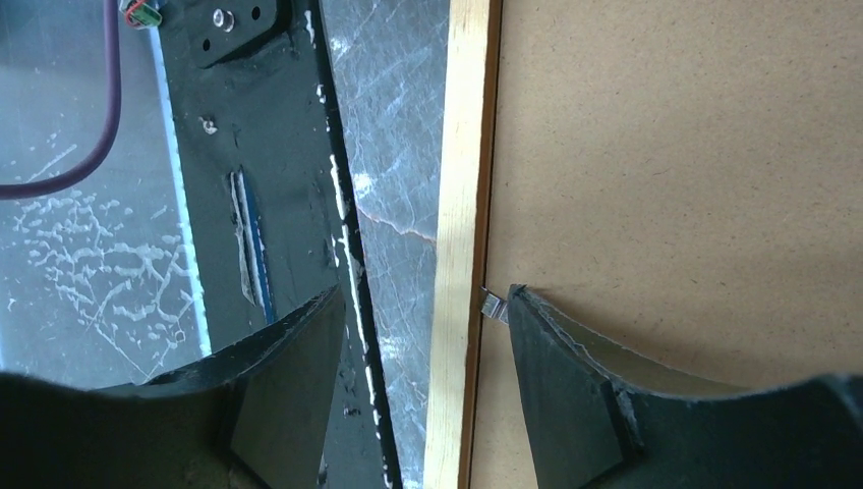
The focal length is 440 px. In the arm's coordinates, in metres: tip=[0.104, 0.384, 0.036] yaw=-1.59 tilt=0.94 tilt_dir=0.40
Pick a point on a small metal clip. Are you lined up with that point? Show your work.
Small metal clip: at (493, 310)
Where the gripper would land if lowered straight down: (444, 289)
Offset right in the picture ≈ 0.016 m
Offset up in the picture ≈ -0.008 m
Picture right, in the arm's axes = (cos(yaw), sin(yaw)) = (cos(-1.59), sin(-1.59)) = (-0.019, -1.000)
Picture up, in the arm's axes = (-sin(yaw), cos(yaw)) = (1.000, -0.019)
Move = offset right * picture right + offset up * picture up = 0.016 * (-0.019, -1.000) + (-0.008) * (1.000, -0.019) = (-0.008, -0.016) m
Goal = tip + move = (0.104, 0.384) + (-0.008, -0.016) = (0.096, 0.368) m
Distance to move = sqrt((-0.008)^2 + (-0.016)^2) = 0.018 m
Lined up (within 0.02 m)? 0.018 < 0.02, so yes
